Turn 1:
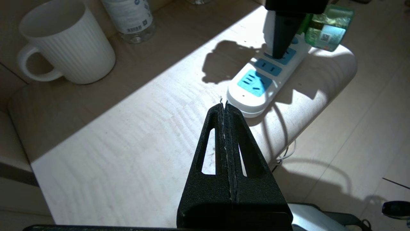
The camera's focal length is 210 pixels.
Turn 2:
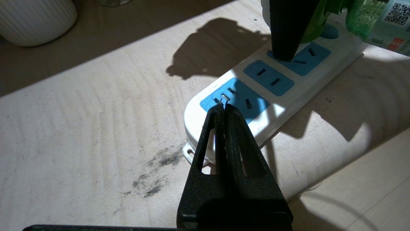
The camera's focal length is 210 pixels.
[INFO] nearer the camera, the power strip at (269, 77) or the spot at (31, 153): power strip at (269, 77)
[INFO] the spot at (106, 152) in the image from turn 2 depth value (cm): 17.7
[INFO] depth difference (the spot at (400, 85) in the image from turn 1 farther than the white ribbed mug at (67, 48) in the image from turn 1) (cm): 83.6
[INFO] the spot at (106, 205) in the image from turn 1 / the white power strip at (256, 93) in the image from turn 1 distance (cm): 23.3
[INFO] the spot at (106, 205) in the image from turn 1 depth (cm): 25.5
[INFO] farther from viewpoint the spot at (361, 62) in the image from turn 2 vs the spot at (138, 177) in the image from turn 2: spot at (361, 62) in the image from turn 2
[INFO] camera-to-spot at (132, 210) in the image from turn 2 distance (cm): 15.0
